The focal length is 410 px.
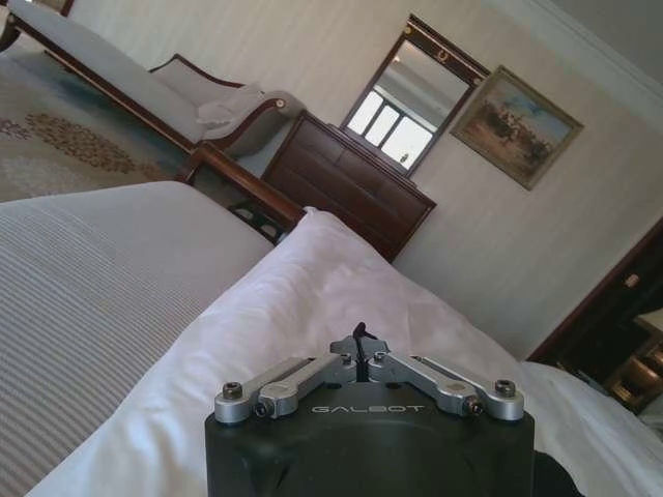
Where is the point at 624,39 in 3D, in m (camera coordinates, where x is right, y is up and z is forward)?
(1.973, 1.460, 2.759)

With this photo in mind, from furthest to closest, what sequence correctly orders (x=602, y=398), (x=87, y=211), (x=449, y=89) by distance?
1. (x=449, y=89)
2. (x=602, y=398)
3. (x=87, y=211)

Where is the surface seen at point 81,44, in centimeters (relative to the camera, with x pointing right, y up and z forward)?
(-167.4, 139.4, 267.8)

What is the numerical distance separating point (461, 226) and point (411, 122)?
938mm

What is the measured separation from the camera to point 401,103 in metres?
3.187

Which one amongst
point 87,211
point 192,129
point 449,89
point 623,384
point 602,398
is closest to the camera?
point 87,211

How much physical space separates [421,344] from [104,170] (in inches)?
79.26

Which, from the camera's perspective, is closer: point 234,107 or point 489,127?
point 234,107

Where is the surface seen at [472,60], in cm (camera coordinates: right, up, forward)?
(104.1, 145.4, 304.4)

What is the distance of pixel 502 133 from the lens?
3193 mm

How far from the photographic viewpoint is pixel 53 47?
2661 mm

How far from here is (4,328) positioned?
1.730ft

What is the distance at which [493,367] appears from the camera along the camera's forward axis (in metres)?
1.138

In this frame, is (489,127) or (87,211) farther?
(489,127)

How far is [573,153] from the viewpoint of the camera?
3.184 metres

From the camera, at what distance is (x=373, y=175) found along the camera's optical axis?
2902mm

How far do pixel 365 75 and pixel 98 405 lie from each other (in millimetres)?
3161

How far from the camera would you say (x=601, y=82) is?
304.9cm

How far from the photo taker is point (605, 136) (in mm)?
3132

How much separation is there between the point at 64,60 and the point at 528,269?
3.772 meters

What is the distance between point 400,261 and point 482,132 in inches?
48.20

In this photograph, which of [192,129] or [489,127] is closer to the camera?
[192,129]

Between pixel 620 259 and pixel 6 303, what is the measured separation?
392.5cm
